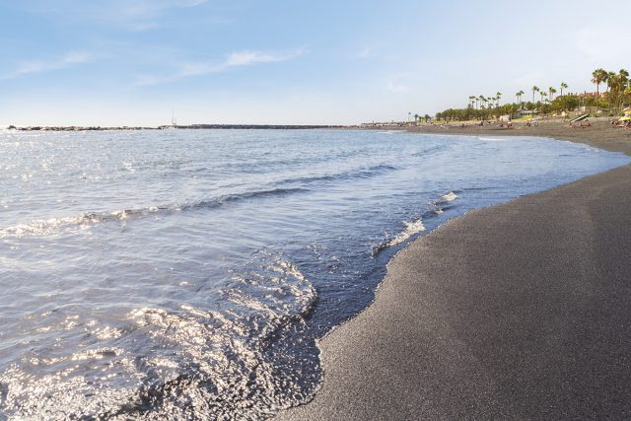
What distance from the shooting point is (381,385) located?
4.05 metres

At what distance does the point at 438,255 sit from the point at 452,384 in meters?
4.76

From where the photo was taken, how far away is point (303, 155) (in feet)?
156

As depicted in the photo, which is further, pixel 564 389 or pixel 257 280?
pixel 257 280

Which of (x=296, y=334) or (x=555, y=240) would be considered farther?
(x=555, y=240)

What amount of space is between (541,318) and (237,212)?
1140 centimetres

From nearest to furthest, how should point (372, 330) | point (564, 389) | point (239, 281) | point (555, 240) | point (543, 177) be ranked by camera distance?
point (564, 389) → point (372, 330) → point (239, 281) → point (555, 240) → point (543, 177)

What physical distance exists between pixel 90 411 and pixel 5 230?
11.4 m

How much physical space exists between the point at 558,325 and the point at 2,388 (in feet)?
22.8

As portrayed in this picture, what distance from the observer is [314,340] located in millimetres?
5191

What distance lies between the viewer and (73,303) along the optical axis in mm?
6633

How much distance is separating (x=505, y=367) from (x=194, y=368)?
3645mm

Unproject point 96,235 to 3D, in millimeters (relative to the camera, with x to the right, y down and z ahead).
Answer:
(-6686, 751, 11406)

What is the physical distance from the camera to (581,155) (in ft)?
110

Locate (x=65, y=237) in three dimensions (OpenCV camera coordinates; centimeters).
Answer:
(-751, 80, 1125)

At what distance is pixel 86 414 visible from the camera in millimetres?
3816

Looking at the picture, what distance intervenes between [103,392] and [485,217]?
11280mm

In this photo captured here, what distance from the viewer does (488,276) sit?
7059 mm

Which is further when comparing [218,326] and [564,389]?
[218,326]

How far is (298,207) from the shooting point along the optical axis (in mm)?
15469

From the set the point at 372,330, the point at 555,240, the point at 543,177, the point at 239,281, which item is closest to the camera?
the point at 372,330

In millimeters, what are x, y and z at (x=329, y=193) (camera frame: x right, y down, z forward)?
(723, -847, 18922)

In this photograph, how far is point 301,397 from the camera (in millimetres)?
3963
